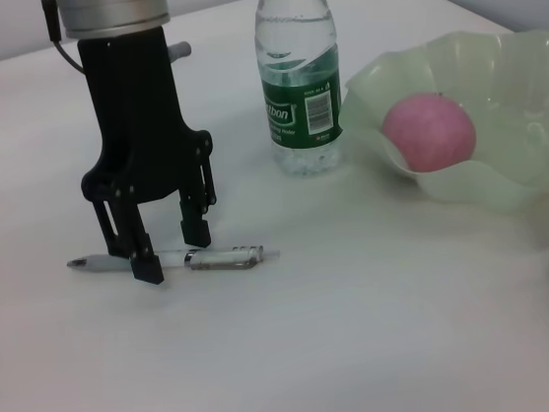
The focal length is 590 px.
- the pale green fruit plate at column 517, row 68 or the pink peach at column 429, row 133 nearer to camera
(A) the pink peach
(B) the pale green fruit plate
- A
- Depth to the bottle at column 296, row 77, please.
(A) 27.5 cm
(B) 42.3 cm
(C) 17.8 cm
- B
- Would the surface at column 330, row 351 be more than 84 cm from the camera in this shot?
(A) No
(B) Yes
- A
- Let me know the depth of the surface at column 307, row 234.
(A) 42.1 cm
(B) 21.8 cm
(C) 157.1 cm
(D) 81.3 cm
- A
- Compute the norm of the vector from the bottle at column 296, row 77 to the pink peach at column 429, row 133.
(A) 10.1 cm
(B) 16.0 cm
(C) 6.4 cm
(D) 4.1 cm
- A
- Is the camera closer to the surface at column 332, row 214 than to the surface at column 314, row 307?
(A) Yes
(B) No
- B
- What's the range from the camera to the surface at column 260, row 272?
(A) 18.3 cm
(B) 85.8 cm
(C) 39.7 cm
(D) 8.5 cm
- C
